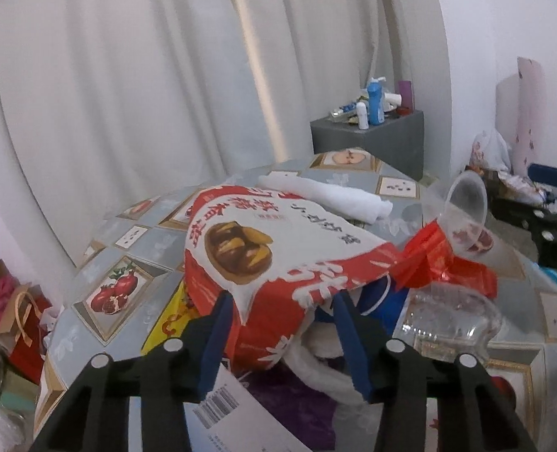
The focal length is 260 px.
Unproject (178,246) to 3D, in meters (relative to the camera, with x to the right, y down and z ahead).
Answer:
(-0.144, 0.028, 0.349)

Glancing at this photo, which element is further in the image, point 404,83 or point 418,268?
point 404,83

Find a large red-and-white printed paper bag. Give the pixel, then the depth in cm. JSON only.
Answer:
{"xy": [263, 247], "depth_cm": 15.4}

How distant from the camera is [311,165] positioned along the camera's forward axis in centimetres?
47.4

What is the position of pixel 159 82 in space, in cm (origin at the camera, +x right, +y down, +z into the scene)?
(-46.7, -56.8, 81.0)

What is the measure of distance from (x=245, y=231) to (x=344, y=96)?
1.206 m

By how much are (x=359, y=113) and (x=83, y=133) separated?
1102mm

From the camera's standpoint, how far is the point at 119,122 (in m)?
0.839

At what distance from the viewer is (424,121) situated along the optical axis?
1055mm

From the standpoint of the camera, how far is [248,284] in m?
0.133

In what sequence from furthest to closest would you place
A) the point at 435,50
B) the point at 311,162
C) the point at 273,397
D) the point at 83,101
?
the point at 435,50 → the point at 83,101 → the point at 311,162 → the point at 273,397

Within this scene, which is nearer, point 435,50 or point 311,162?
point 311,162

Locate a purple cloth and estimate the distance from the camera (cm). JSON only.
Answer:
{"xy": [301, 409], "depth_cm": 13.4}

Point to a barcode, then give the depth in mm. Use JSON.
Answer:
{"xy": [217, 407], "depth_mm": 115}

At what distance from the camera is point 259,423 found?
0.106 m

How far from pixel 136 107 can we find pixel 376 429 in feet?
3.737

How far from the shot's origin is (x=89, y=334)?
23.0 cm

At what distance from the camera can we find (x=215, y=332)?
0.287ft

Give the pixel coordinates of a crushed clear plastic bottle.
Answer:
(454, 322)

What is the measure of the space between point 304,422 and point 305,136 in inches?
42.04

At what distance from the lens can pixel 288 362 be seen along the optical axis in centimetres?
14.2
